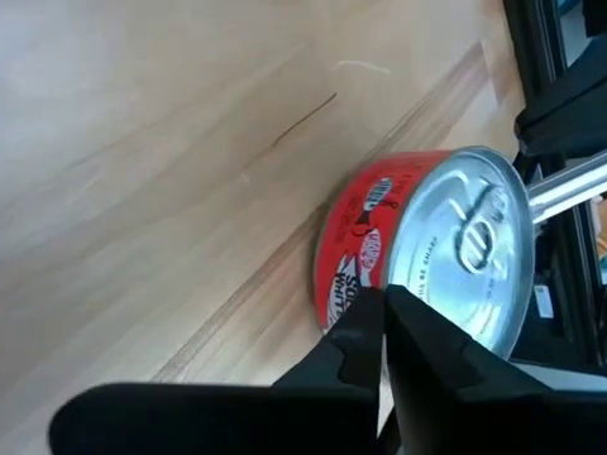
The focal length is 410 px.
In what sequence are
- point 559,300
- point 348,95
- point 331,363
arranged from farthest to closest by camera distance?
point 559,300, point 348,95, point 331,363

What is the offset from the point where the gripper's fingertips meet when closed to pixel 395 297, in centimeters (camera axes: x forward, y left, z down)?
(-1.9, -0.3, -0.5)

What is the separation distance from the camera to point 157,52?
88mm

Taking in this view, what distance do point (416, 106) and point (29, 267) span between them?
148 millimetres

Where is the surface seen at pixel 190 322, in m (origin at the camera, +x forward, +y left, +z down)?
(0.092, 0.025, 0.021)

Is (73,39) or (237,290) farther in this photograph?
(237,290)

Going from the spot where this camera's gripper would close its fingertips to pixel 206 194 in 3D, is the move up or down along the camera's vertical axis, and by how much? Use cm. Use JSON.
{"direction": "up", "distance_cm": 2.8}

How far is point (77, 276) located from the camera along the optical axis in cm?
7.6

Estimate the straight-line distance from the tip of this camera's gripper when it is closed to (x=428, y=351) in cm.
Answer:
4.3

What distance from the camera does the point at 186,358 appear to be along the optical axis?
3.61 inches

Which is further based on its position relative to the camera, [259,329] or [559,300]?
[559,300]

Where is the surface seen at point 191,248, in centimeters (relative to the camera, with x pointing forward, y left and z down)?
(9.3, 2.5, 0.5)

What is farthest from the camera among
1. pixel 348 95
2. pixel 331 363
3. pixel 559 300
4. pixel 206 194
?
pixel 559 300

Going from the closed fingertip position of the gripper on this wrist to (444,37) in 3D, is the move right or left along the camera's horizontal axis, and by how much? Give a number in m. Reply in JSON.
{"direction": "right", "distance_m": 0.050}

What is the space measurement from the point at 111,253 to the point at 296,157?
0.185 feet

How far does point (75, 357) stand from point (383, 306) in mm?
60

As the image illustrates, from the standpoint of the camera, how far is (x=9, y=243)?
7.0 cm

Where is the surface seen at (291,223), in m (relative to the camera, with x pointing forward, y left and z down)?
(0.115, 0.003, -0.001)

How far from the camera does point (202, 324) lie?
95 mm

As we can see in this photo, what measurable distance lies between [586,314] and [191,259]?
1.447ft

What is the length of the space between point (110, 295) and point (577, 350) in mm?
491

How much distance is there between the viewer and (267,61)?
0.110m

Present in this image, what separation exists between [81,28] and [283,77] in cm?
5.1

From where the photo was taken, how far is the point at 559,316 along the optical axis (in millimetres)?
411

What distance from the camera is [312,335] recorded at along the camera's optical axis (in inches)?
4.81

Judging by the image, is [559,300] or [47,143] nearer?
[47,143]

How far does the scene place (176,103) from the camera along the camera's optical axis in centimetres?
9.1
